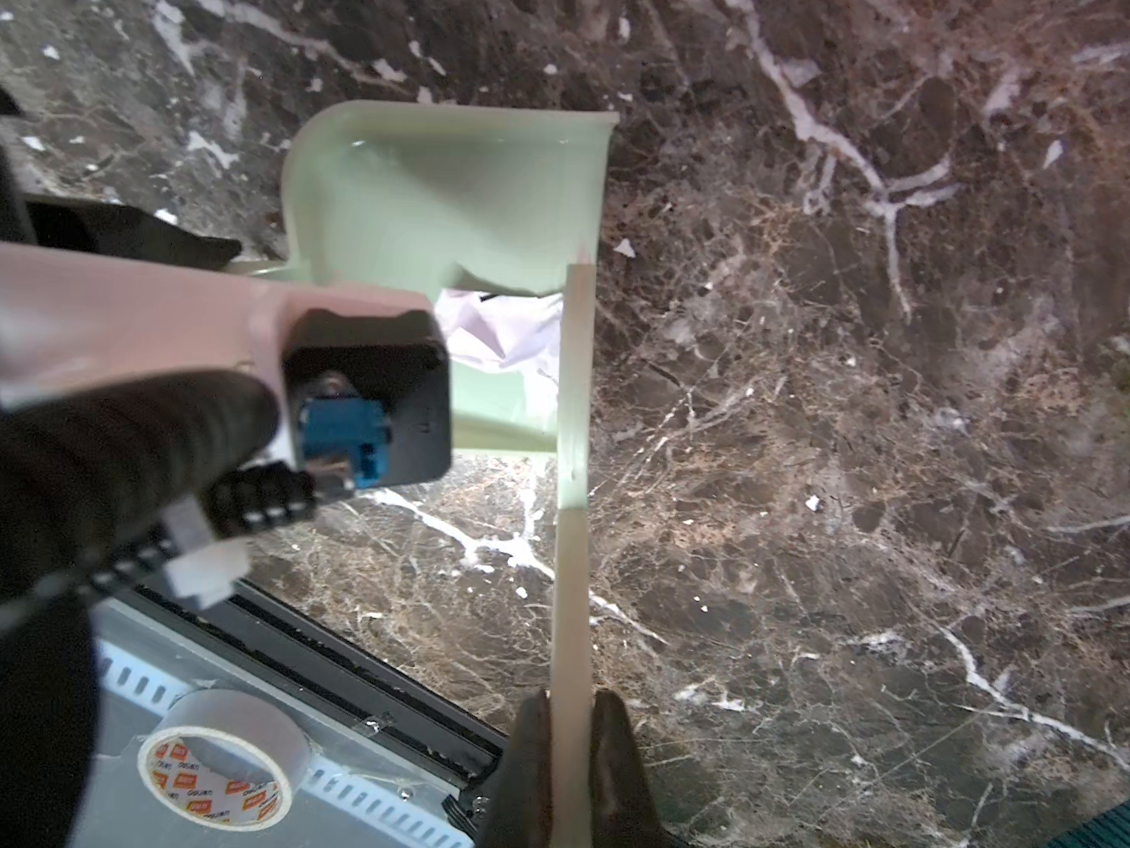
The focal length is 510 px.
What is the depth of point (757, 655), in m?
0.294
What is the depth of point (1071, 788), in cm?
32.8
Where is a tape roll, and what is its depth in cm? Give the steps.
Location: (250, 743)
Edges: (155, 729), (294, 789)
Apparent span = sqrt((294 - 155)^2 + (789 - 729)^2) = 151 px
True span ≈ 8.4 cm
Distance = focal length * true span / apparent span = 510 * 8.4 / 151 = 28.4 cm
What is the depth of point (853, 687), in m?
0.301
